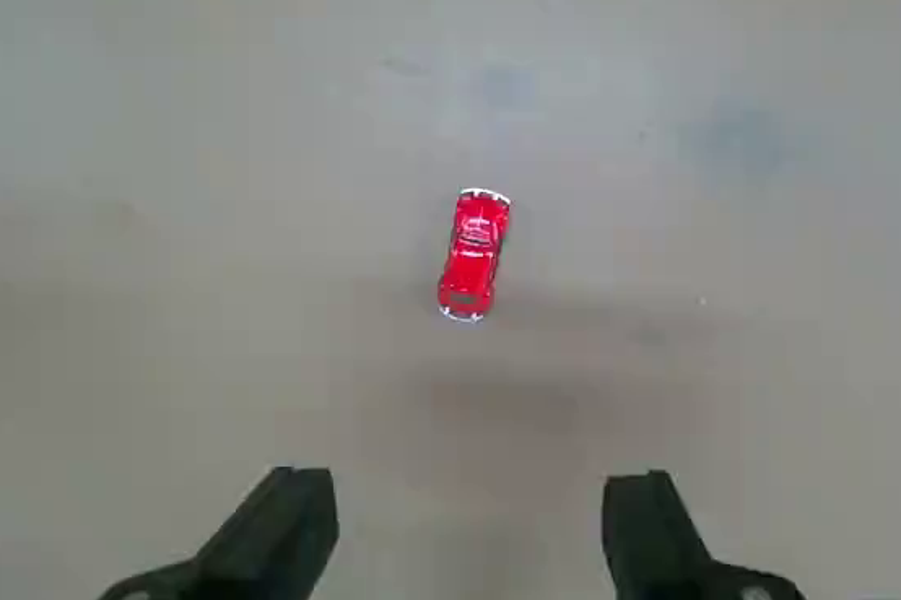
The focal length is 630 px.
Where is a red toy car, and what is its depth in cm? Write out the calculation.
Pixel: (482, 208)
Edge pixels: (460, 321), (487, 190)
Size in pixels = √((487 − 460)² + (321 − 190)²) = 134 px
Physical size ≈ 11.8 cm
Distance from the camera = focal length × physical size ÷ size in pixels = 630 × 11.8 ÷ 134 = 55.5 cm
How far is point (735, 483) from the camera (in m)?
0.59
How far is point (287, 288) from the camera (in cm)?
56.3
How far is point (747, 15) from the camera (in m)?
0.53
